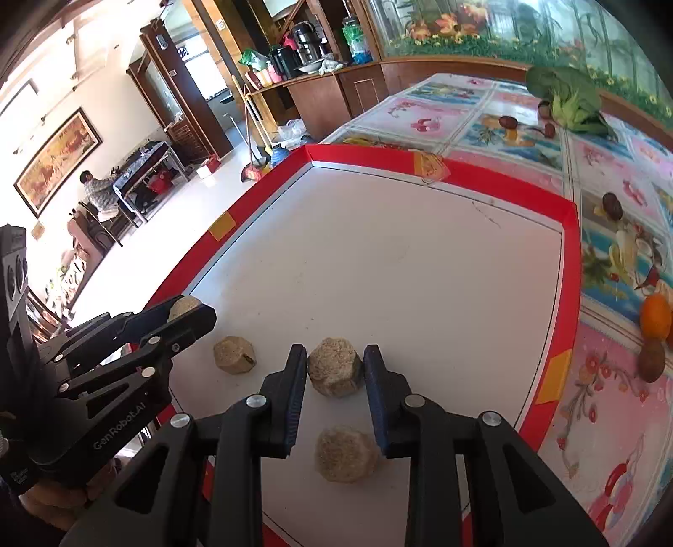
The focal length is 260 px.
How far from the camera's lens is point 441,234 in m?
0.163

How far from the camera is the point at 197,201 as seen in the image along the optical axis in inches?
91.15

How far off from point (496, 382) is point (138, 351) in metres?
0.178

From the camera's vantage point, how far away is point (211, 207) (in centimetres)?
208.4

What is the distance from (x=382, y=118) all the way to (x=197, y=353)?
361 millimetres

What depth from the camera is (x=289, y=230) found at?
211 millimetres

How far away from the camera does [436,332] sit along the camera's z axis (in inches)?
5.03

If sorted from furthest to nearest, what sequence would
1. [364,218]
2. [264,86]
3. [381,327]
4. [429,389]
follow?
[264,86] > [364,218] > [381,327] > [429,389]

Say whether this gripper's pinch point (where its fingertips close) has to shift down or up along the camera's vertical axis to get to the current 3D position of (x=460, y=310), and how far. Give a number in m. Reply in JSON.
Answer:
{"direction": "up", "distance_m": 0.022}

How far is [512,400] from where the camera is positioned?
9.4 centimetres

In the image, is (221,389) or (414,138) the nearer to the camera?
(221,389)

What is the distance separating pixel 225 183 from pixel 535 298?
271.3 cm

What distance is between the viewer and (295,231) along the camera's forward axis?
208 mm

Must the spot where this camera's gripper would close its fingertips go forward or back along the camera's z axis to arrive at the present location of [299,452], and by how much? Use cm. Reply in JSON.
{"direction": "back", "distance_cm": 1.9}

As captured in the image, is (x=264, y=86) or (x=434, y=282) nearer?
(x=434, y=282)

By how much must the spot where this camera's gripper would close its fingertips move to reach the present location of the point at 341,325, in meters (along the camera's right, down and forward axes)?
(0.003, -0.013, 0.018)

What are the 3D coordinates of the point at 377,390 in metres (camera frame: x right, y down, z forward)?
(0.016, 0.038, 0.086)

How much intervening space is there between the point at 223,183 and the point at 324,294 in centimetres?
264.7

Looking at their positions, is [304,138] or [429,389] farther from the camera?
[304,138]

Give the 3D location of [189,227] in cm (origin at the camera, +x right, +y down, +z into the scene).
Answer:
(-127.5, -50.3, 200.8)

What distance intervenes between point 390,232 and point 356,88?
4.508ft

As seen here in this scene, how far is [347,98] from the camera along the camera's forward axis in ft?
3.771

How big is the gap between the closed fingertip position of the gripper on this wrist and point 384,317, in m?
0.035

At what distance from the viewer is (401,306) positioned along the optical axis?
0.143 metres

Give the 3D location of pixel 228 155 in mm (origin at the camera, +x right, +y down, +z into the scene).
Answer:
(-1394, -1698, 2917)

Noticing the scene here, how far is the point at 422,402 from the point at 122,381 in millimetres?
122

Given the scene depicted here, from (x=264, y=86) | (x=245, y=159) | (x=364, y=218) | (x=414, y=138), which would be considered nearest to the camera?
(x=364, y=218)
